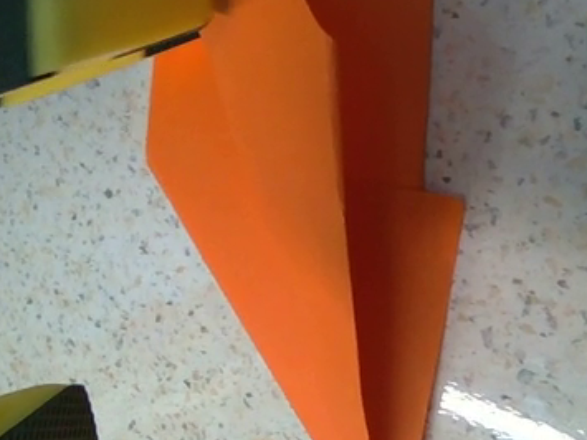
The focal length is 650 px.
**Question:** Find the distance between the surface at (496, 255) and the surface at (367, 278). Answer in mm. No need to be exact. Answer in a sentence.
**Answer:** As the crow flies, the surface at (496, 255) to the surface at (367, 278) is 31 millimetres.

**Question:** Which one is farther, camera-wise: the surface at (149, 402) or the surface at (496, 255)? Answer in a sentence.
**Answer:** Between the surface at (496, 255) and the surface at (149, 402), the one that lies farther from the camera is the surface at (149, 402).

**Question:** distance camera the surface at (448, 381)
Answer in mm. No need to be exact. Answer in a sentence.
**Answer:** From the look of it, the surface at (448, 381) is 144 millimetres from the camera.

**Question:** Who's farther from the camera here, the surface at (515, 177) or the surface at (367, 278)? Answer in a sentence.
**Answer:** In this photo, of the surface at (515, 177) and the surface at (367, 278), the more distant one is the surface at (367, 278).

